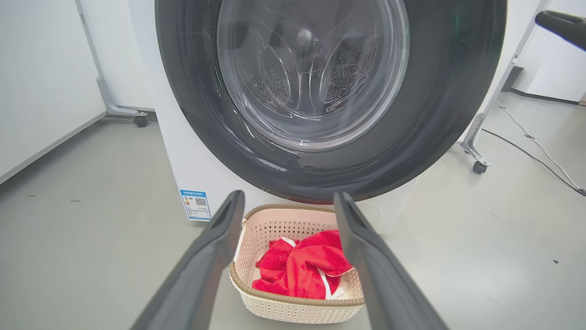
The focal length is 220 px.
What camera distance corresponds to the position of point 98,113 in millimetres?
1020

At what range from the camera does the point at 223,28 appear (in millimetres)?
369

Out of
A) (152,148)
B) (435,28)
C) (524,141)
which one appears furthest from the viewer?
(524,141)

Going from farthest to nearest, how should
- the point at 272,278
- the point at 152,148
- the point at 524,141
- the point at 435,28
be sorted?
the point at 524,141, the point at 152,148, the point at 272,278, the point at 435,28

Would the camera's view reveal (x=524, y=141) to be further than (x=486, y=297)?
Yes

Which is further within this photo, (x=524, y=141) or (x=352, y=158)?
(x=524, y=141)

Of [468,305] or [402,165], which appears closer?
[402,165]

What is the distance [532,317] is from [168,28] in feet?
3.156

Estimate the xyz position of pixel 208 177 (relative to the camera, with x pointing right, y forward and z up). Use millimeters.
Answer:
(-201, 527, 3)

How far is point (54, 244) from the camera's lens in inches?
21.74

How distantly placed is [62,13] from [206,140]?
0.909 metres

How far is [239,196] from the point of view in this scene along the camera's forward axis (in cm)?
9.5

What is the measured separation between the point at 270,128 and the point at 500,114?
7.535ft

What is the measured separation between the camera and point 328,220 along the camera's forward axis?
0.545 m

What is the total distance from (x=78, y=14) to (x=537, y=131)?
278.3 cm

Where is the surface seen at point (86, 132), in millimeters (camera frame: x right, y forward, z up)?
(-991, 1029, 225)

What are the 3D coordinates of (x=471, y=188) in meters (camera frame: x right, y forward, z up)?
(0.745, 0.922, -0.038)

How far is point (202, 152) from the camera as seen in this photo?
48.8 cm

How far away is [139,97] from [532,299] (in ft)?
5.225

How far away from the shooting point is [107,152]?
0.904 metres

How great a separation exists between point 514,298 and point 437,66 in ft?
2.014

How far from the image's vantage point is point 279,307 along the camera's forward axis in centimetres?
37.5

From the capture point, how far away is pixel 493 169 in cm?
106.8
